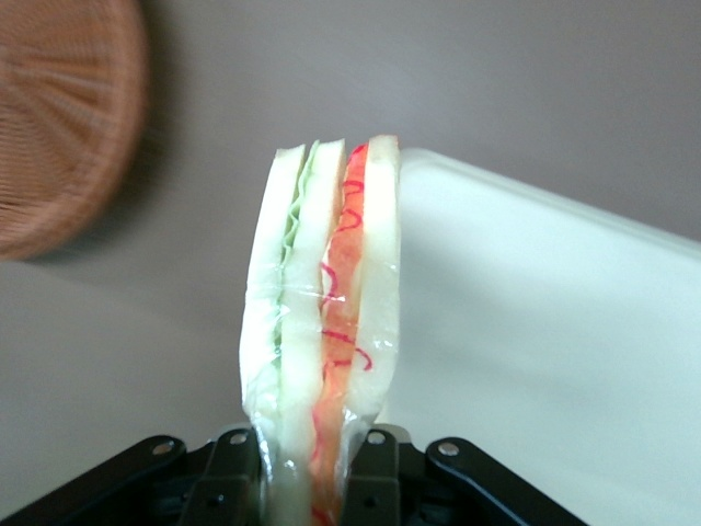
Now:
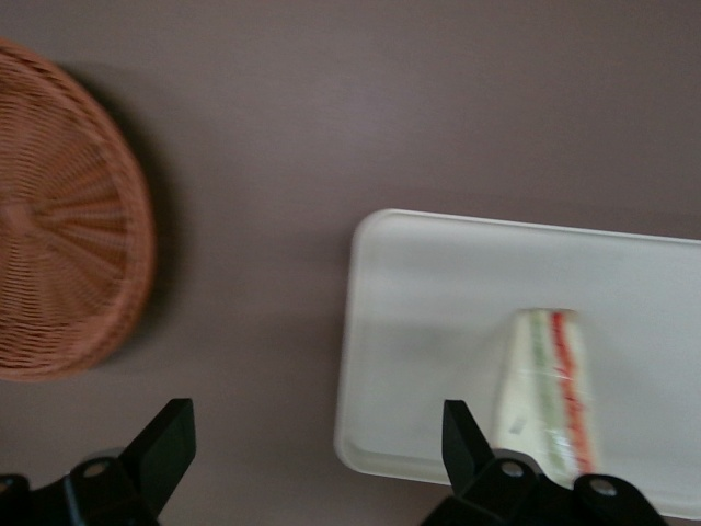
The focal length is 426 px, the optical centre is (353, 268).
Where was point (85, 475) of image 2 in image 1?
on the gripper
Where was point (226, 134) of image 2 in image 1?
[254, 19]
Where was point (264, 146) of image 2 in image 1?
[296, 44]
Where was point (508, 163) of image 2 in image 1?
[582, 133]
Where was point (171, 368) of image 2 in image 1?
[127, 286]
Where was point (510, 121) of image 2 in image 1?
[599, 80]
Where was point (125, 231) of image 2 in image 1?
[107, 108]
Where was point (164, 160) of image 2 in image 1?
[174, 35]
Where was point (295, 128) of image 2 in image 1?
[337, 31]
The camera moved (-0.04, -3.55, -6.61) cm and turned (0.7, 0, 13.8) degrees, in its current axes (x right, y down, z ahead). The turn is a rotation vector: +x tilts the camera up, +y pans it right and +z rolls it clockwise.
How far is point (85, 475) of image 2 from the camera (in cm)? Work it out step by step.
Same point in image 1: it moves with the camera, so can't triangulate
Depth by eye ≈ 10.1 cm
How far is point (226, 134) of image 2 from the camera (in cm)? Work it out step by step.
Same point in image 1: (254, 19)
Lens distortion: small
Without the rotation = (254, 19) rotated by (-0.7, 0, -13.8) degrees = (199, 56)
Disparity in y = 56 - 134 = -78 px
Pixels from centre = 56 - 268 = -212 px
Depth = (focal length · move down - pixels from centre · move ahead) / disparity = (426 · (-3.55) - (-212) · (-6.61)) / (-78) = (-1512.3 - 1401.32) / (-78) = -2913.62 / (-78) = 37.4 cm
